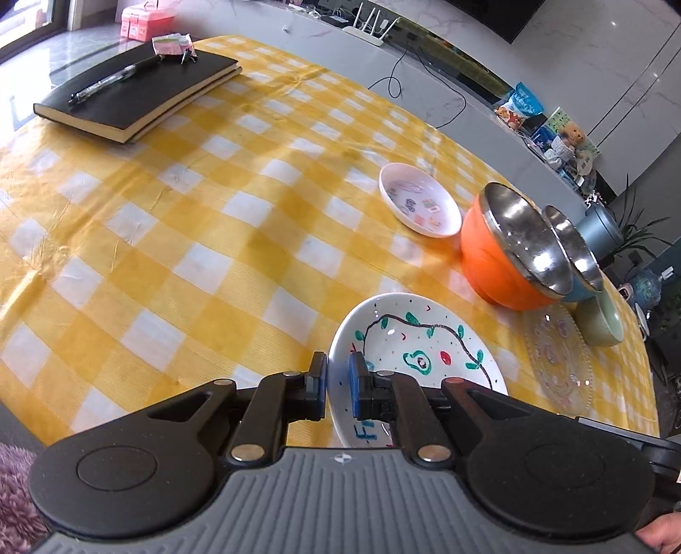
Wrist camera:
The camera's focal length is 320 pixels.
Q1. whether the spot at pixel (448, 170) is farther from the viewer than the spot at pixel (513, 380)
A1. Yes.

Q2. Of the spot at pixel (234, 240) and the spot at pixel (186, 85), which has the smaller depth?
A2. The spot at pixel (234, 240).

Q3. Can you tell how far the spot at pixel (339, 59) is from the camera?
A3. 118.2 centimetres.

